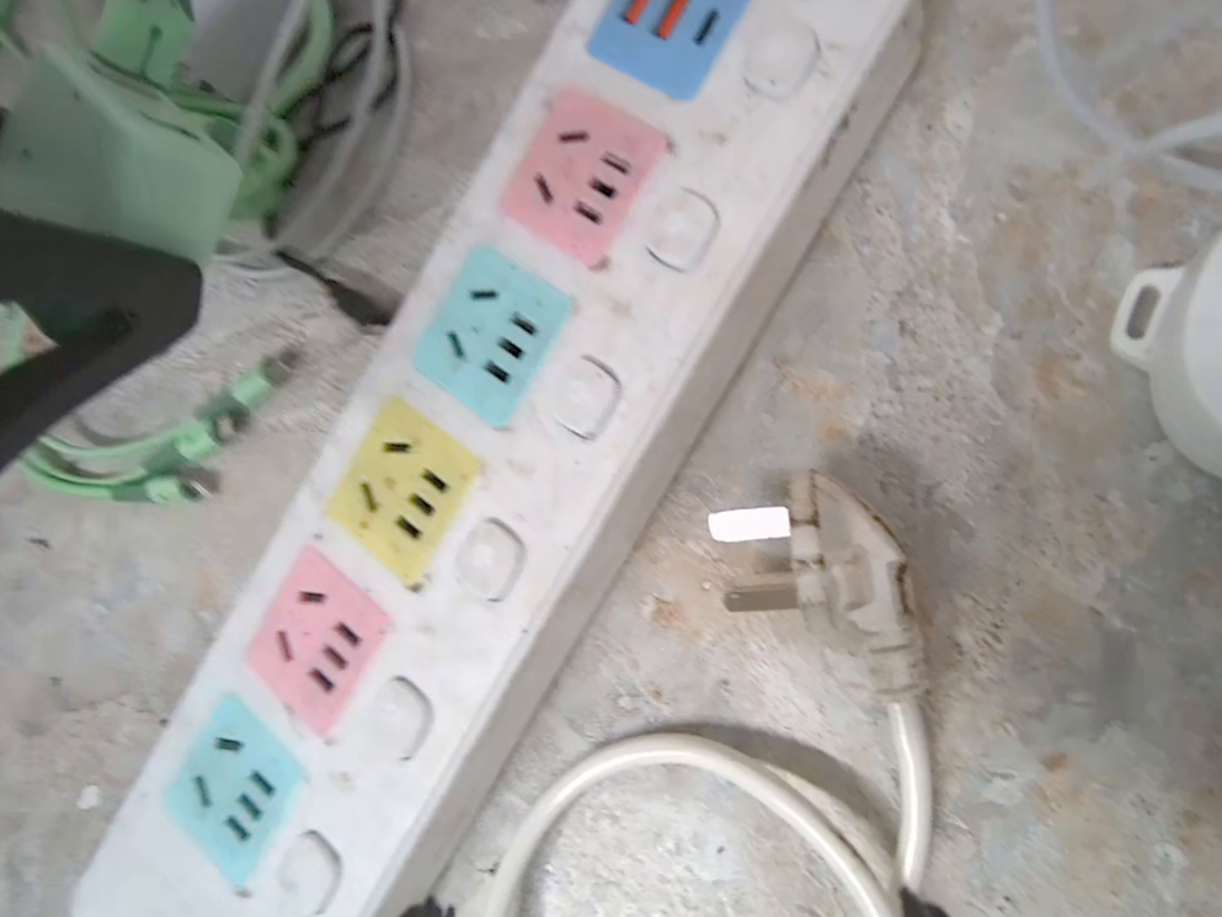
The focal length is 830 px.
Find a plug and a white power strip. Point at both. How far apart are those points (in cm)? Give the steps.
Plug: at (847, 586), depth ≈ 17.3 cm
White power strip: at (715, 83), depth ≈ 19.2 cm
Gap across the image ≈ 11.0 cm
Depth gap = 19.2 - 17.3 = 1.9 cm
Total distance = sqrt(gap across the image^2 + depth gap^2) = sqrt(11.0^2 + 1.9^2) = 11.2 cm
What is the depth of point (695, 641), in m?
0.21
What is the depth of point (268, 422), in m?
0.26
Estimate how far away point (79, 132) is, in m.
0.16
